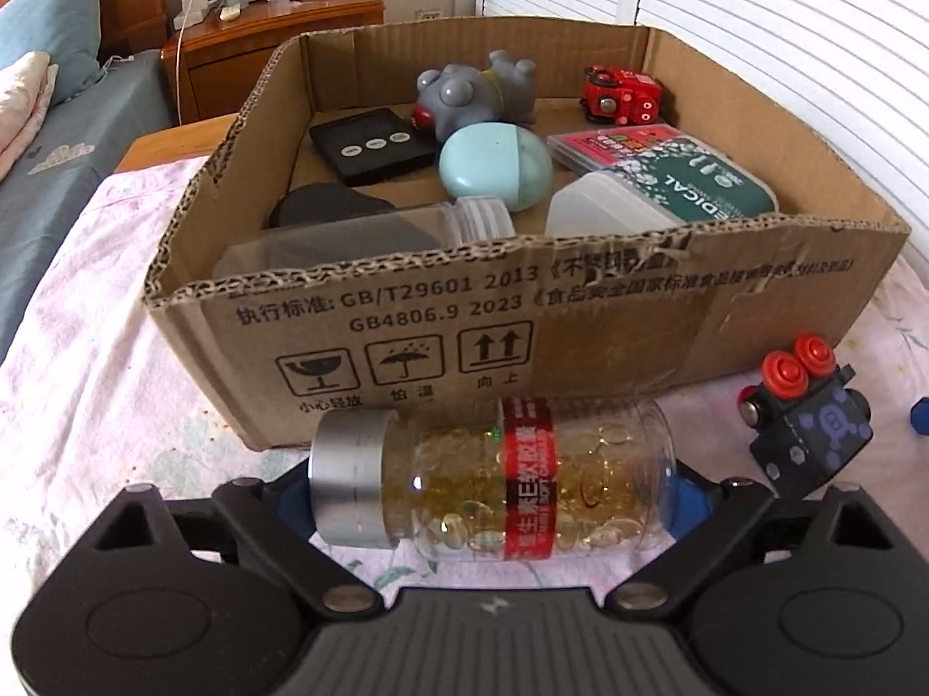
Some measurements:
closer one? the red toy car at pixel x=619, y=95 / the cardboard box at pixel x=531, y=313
Closer: the cardboard box
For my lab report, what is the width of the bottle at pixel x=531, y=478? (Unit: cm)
It's about 4.1 cm across.
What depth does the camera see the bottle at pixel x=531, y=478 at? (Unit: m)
Depth: 0.112 m.
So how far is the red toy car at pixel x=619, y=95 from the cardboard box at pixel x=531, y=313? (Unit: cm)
21.5 cm or so.
